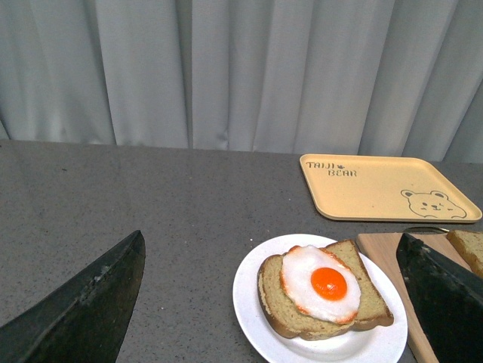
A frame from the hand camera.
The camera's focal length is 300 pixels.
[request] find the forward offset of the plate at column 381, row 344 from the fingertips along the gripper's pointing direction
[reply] Around 11.4 centimetres to go.
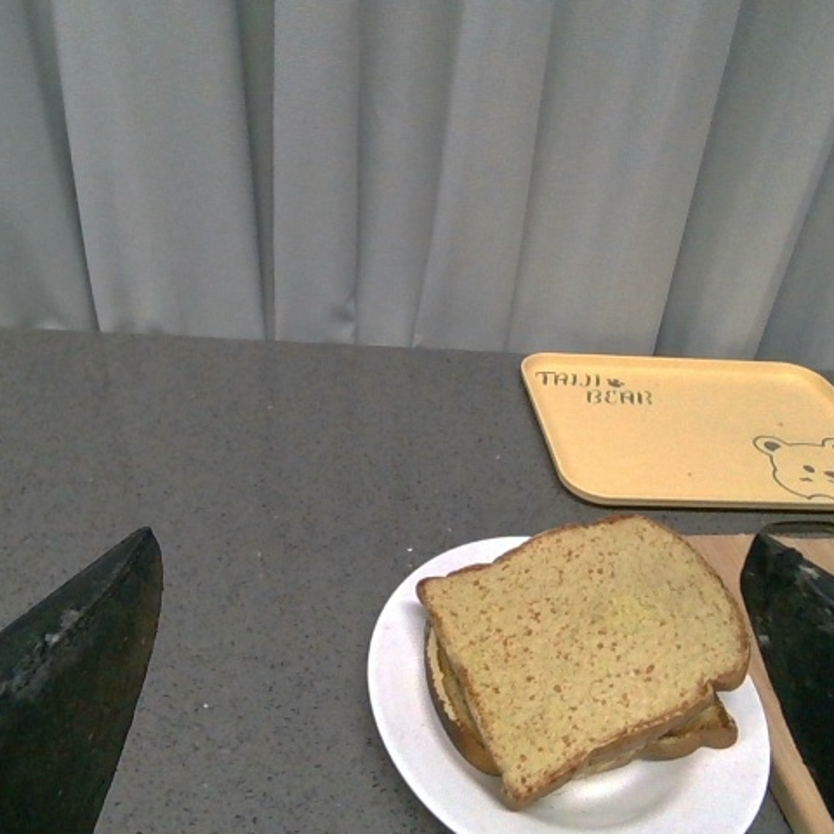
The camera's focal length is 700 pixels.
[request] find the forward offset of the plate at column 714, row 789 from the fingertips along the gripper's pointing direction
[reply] Around 11.1 centimetres to go.
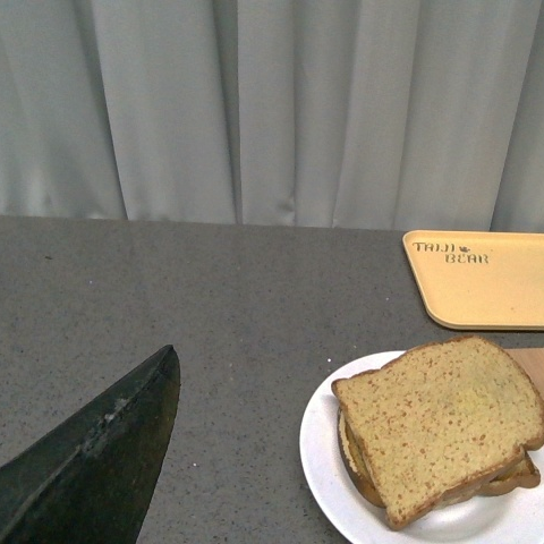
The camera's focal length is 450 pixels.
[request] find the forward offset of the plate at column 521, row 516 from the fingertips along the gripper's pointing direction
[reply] Around 11.1 centimetres to go.
